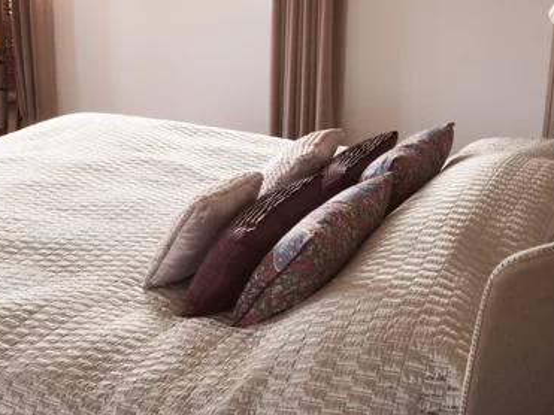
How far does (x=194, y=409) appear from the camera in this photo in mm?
1442

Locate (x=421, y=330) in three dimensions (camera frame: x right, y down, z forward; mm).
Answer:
(209, 178, 1363)

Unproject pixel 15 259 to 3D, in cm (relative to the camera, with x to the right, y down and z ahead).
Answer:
(-55, 11, 194)

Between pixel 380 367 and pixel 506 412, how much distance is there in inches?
8.7

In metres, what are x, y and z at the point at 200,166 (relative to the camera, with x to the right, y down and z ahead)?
(-0.21, -0.11, 2.49)

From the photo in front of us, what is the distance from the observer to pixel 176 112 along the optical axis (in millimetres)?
4473

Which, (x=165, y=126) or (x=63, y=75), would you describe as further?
(x=63, y=75)

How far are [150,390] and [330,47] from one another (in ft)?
8.61

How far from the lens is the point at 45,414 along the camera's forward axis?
4.81ft

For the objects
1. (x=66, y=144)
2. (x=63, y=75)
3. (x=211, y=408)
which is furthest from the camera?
(x=63, y=75)

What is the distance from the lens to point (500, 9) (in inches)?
145

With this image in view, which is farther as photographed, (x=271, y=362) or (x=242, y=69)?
(x=242, y=69)

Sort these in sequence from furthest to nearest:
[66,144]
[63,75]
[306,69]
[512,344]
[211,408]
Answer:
[63,75], [306,69], [66,144], [211,408], [512,344]

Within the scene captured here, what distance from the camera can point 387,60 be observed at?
3.94m

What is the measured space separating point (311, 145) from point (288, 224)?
0.34m

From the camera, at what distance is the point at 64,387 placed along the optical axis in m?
1.50

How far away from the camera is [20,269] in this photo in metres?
1.89

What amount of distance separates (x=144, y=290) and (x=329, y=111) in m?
2.25

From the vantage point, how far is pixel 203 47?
4306 mm

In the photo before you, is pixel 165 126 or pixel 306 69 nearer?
pixel 165 126

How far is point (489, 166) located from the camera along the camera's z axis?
1.86 m

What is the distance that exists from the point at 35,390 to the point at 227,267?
1.37 ft

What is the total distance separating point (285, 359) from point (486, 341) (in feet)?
1.27
